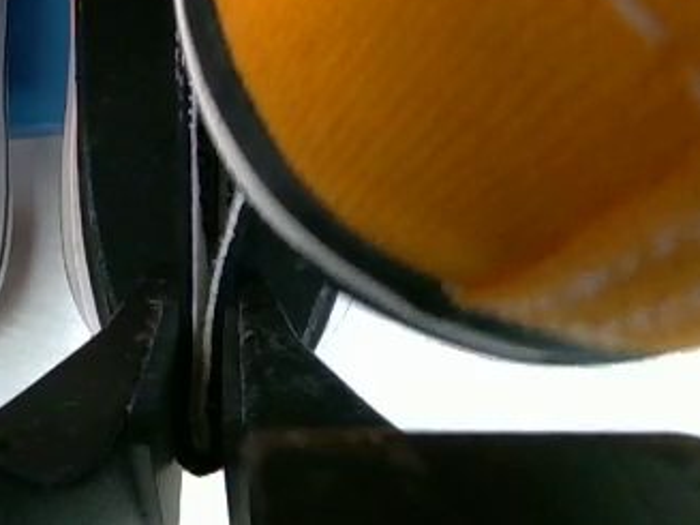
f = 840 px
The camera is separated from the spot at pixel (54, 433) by 7.4 cm.
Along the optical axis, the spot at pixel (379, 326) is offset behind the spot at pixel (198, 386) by 11.6 cm.
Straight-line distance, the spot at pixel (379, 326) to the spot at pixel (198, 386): 11.9 cm.
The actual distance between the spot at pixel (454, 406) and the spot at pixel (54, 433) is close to 17.1 cm.
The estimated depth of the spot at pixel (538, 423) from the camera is 23.7 cm.
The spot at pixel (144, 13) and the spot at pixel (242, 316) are 6.7 cm apart.
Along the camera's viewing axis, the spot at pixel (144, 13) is 14.7 cm out.
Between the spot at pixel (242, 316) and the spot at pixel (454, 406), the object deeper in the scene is the spot at pixel (454, 406).
